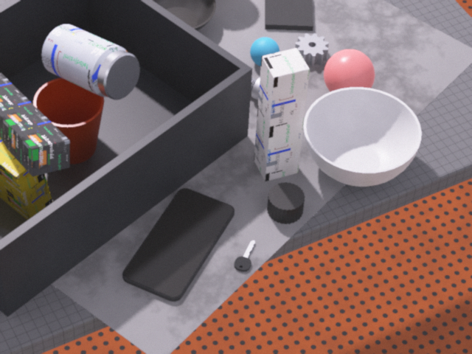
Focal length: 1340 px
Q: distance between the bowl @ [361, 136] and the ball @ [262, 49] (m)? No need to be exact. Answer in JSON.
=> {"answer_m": 0.2}
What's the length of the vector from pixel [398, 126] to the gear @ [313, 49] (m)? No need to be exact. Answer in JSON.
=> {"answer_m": 0.2}
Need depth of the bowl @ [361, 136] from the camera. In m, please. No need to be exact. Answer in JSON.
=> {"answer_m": 1.7}
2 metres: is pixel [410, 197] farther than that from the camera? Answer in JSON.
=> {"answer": false}
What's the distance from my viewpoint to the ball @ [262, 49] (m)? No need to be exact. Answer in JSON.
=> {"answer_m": 1.8}
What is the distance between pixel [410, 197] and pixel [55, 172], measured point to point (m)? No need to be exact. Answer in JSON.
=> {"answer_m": 0.4}
